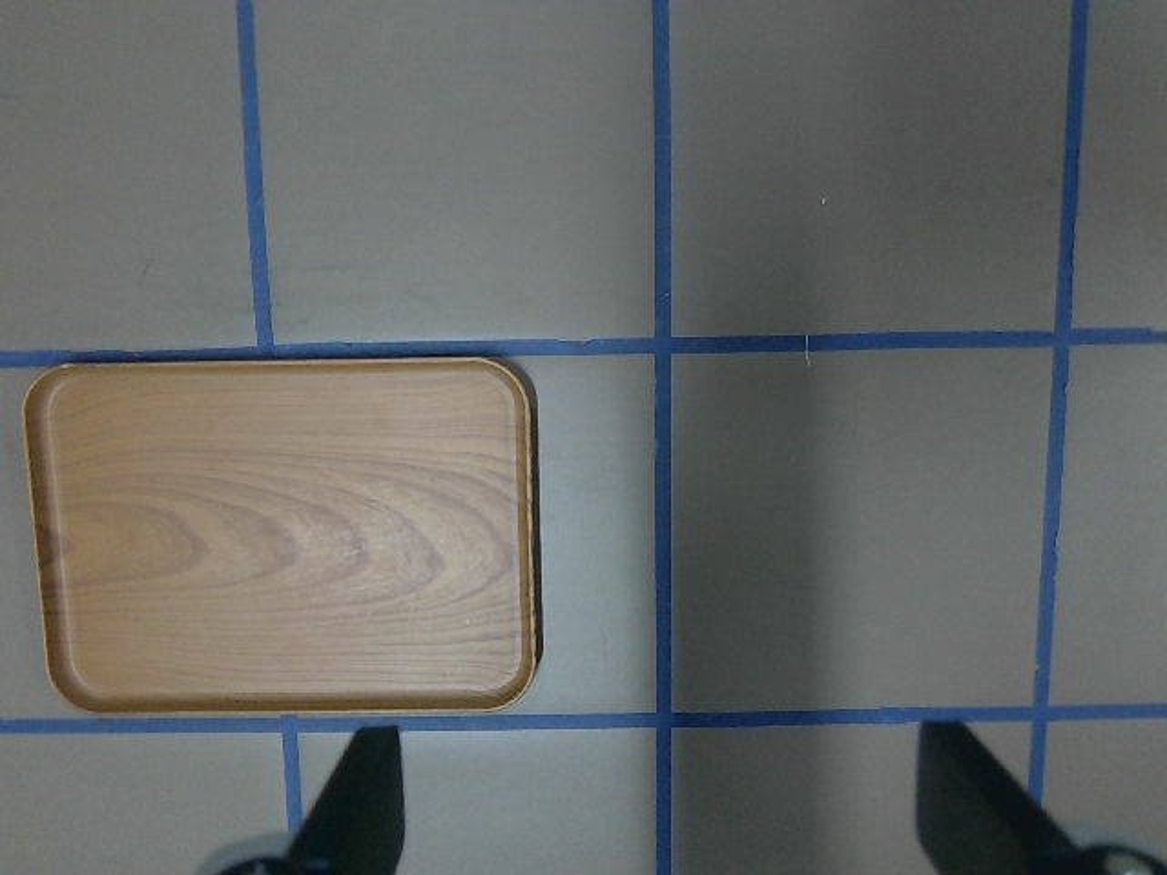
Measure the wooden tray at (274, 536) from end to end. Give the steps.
Actual span ~ 31.1 cm
Edges: (36, 539), (532, 533)
Apparent span = sqrt((532 - 36)**2 + (539 - 533)**2) = 496 px
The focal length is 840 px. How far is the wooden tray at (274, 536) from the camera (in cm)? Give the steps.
Depth = focal length * actual span / apparent span = 840 * 31.1 / 496 = 52.7 cm
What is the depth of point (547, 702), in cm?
54.2
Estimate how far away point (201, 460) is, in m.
0.522
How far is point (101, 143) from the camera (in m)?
0.500
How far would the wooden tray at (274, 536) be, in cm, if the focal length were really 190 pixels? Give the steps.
Depth = focal length * actual span / apparent span = 190 * 31.1 / 496 = 11.9 cm
